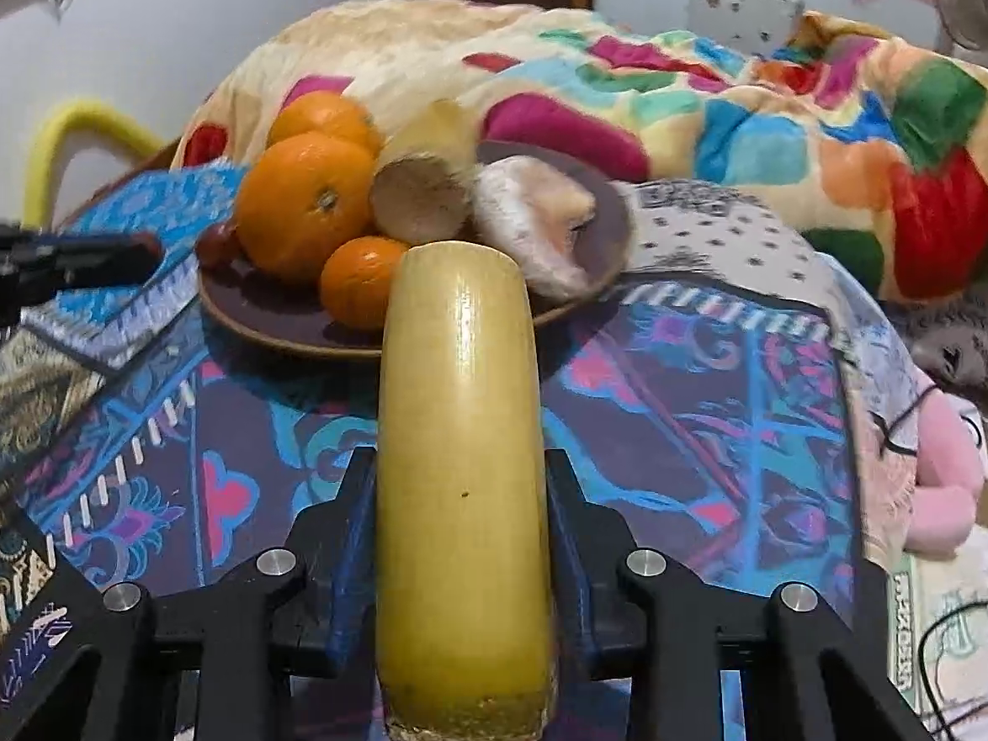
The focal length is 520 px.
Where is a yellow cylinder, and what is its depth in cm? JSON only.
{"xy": [462, 526], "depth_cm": 9.0}
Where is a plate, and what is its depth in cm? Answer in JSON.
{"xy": [284, 318], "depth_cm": 19.2}
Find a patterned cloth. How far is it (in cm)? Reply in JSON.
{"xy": [813, 132], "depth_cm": 41.8}
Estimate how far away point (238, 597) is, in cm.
6.7
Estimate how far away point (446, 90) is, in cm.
52.9
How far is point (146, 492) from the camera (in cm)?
14.5
